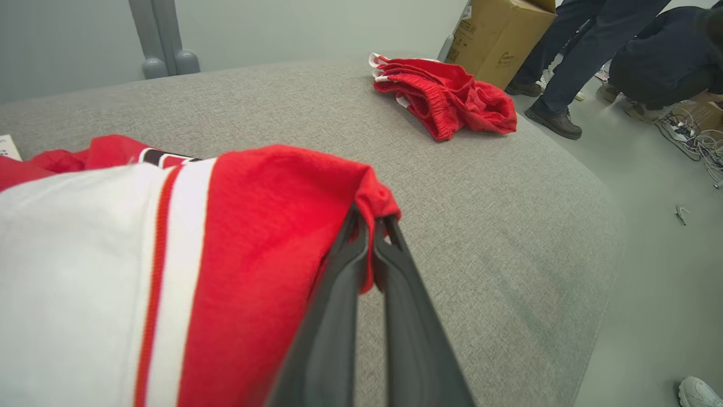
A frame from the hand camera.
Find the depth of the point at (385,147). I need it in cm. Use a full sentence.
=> The camera sees the point at (385,147) at a depth of 26.9 centimetres.
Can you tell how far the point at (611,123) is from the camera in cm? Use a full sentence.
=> By my estimate, the point at (611,123) is 151.3 centimetres from the camera.
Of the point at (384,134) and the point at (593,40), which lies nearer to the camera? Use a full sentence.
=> Measured from the camera, the closer of the point at (384,134) and the point at (593,40) is the point at (384,134).
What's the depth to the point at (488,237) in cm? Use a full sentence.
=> In camera coordinates, the point at (488,237) has a depth of 24.5 centimetres.
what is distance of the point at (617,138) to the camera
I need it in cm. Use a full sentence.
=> From where the picture was taken, the point at (617,138) is about 141.4 centimetres away.
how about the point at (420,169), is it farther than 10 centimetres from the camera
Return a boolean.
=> true
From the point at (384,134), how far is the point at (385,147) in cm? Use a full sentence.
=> The 3D distance between the point at (384,134) and the point at (385,147) comes to 2.0 centimetres.
